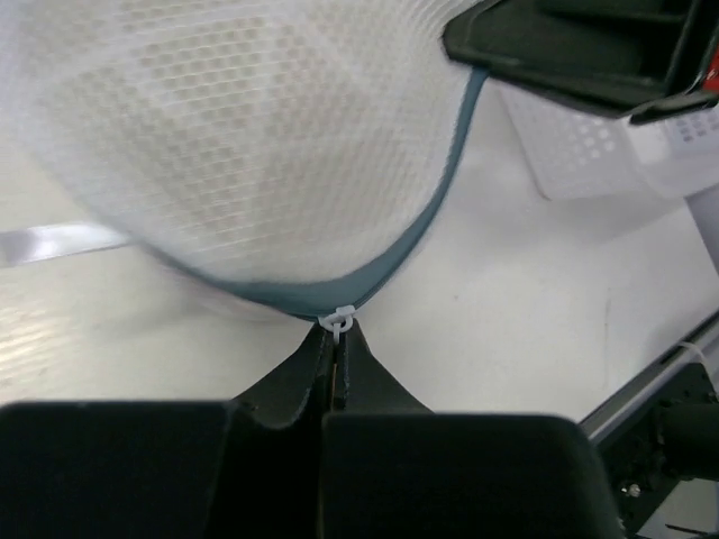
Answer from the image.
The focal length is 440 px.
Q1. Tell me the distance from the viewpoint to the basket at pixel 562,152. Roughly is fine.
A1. 360 mm

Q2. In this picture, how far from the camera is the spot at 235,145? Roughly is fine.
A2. 120 mm

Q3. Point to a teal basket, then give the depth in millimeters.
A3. The camera can't see the teal basket from here.

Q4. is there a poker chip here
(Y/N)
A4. N

